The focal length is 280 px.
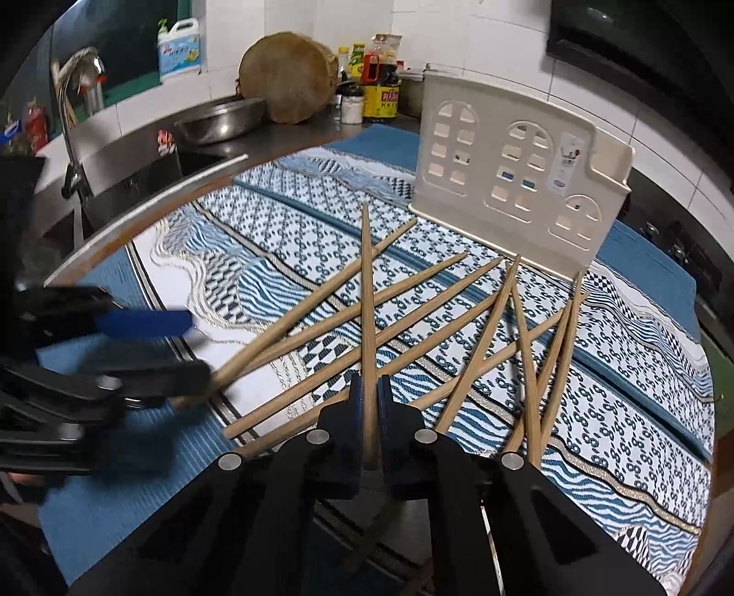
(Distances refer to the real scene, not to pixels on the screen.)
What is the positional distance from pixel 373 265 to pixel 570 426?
0.593ft

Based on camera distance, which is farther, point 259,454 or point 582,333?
point 582,333

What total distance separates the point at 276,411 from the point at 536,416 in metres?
0.137

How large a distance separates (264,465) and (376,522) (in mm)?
70

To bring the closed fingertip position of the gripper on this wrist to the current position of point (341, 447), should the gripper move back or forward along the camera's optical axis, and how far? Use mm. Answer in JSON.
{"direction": "back", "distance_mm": 52}

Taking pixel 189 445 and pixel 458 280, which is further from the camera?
pixel 458 280

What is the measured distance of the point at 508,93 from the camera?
139mm

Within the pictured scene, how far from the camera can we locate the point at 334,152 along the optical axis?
396 millimetres

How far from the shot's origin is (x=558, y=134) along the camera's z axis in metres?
0.139

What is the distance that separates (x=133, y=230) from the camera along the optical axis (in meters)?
0.270

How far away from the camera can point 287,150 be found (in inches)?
18.53

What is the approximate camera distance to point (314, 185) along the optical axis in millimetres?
303

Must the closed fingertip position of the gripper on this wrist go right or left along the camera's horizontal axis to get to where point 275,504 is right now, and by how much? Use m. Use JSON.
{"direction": "left", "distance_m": 0.021}

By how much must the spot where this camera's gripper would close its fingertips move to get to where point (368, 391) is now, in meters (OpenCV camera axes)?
(0.000, 0.001, 0.002)

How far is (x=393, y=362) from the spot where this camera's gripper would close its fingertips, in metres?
0.030

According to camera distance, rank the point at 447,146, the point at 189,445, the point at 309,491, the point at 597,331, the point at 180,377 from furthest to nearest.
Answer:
the point at 447,146
the point at 597,331
the point at 189,445
the point at 180,377
the point at 309,491

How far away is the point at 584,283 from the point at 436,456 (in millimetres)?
254

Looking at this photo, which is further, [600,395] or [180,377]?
[600,395]

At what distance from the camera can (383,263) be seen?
0.216m

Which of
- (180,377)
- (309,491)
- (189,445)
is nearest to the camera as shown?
(309,491)

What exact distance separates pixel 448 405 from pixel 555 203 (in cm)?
18.1

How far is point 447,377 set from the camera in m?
0.155

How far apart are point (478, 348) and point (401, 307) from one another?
0.193 feet

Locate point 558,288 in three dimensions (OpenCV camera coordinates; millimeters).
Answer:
(170, -21, 207)

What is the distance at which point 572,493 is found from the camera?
0.101m

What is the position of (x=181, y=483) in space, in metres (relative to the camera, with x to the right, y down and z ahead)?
(-0.097, 0.091, 0.105)

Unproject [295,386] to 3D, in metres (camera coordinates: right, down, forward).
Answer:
(-0.038, 0.040, 0.146)
